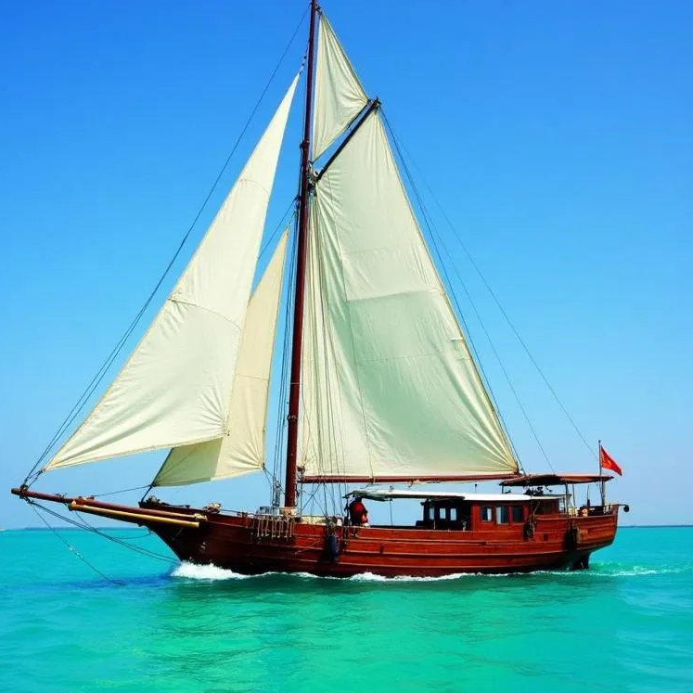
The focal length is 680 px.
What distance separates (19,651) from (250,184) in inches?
705

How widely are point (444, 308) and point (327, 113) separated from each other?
35.0 ft

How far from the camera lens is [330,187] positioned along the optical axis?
1184 inches

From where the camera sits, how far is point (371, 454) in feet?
93.4

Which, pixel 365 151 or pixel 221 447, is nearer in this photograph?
pixel 221 447

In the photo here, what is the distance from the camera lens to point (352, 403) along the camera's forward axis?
93.7 ft

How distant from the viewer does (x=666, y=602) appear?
21.1 metres

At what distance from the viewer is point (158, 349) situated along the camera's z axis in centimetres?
2280

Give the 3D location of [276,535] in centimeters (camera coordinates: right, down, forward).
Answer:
(-250, 678, 2400)

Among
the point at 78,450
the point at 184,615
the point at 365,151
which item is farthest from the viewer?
the point at 365,151

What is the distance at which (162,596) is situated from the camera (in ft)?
71.7

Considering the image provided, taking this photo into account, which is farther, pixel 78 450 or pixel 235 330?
pixel 235 330

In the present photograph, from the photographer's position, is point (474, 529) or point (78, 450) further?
point (474, 529)

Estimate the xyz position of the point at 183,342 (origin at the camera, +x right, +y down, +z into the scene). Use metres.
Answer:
(-5.60, -0.12, 23.30)

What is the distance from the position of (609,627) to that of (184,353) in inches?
607

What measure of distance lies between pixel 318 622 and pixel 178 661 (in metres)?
4.77

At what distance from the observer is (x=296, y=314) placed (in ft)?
92.2

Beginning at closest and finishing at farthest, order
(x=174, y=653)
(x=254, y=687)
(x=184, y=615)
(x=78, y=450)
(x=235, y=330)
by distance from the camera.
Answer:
(x=254, y=687), (x=174, y=653), (x=184, y=615), (x=78, y=450), (x=235, y=330)

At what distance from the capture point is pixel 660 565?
41.6 metres

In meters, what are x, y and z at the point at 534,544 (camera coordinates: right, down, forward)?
(7.91, 8.30, 28.07)

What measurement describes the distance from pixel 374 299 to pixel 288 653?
1771 cm

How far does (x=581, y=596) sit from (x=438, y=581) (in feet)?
17.5

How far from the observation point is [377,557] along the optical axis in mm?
24897
